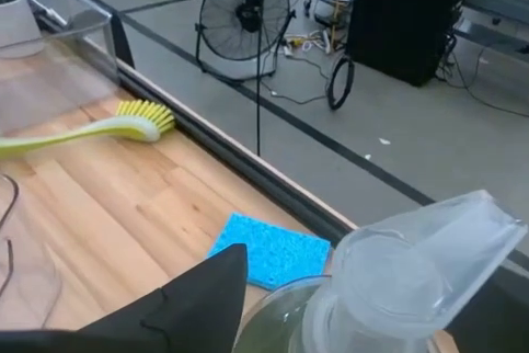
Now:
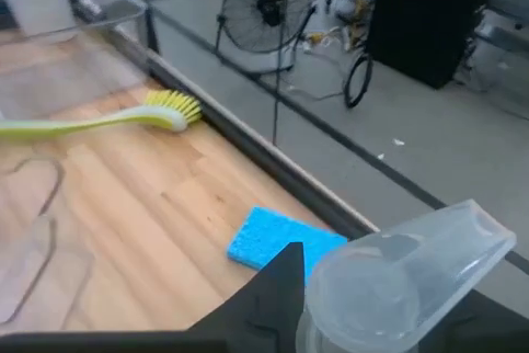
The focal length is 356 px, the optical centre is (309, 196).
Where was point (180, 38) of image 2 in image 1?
[160, 50]
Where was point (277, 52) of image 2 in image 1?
[257, 58]
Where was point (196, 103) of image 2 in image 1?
[169, 112]
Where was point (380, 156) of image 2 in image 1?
[367, 156]
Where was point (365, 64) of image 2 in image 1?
[346, 65]
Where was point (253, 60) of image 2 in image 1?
[234, 68]
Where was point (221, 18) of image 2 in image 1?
[200, 26]
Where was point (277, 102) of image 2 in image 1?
[259, 108]
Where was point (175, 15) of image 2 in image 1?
[153, 26]
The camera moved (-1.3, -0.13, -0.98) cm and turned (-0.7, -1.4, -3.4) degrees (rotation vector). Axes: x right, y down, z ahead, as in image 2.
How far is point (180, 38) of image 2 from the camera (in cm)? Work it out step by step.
Match in image 1: (160, 50)
Lens distortion: small
With the camera's turn undone = (160, 50) rotated by (0.7, 1.4, 3.4) degrees = (178, 38)
Disparity in x = 178 - 180 = -2 px, too small to triangulate
Depth by eye ≈ 234.9 cm
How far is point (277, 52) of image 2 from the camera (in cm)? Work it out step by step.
Match in image 1: (257, 58)
Lens distortion: small
With the camera's turn undone = (257, 58) rotated by (0.7, 1.4, 3.4) degrees = (274, 51)
Disparity in x = 274 - 277 = -3 px, too small to triangulate
Depth by eye ≈ 219.1 cm
